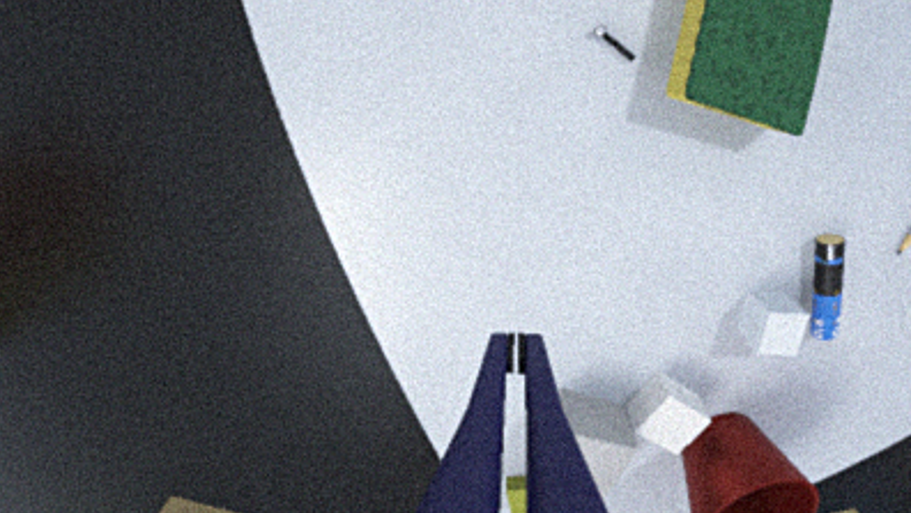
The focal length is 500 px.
1. How far is the cup laterally from where the fingertips are?
right 13.7cm
2. To aim at the block at pixel (668,412), where should the TCP go, across and up or down?
right 9.5cm; down 11.5cm
3. how far left or right do the fingers have to go to be in line with the block at pixel (771,323)
right 15.2cm
4. What distance is the sponge at pixel (755,19) from the camera at?
21.2cm
5. Before grasping the bolt, does the gripper need to go left?
nope
